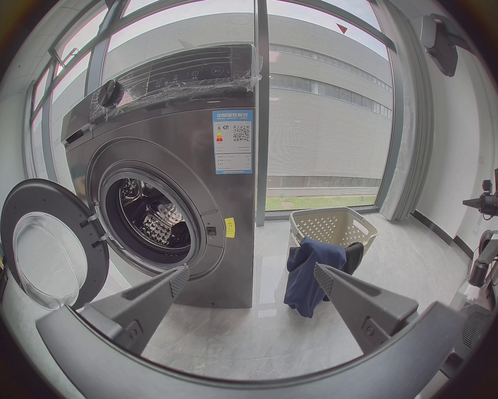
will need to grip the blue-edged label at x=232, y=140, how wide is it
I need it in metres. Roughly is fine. about 0.07 metres
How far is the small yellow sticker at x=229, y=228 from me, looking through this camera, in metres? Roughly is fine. about 0.29 metres
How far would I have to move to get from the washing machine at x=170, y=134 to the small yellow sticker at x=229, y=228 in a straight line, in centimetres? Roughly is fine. about 22 centimetres
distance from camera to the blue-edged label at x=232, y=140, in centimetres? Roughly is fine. about 21 centimetres
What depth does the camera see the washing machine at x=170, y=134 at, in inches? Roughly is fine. about 8 inches
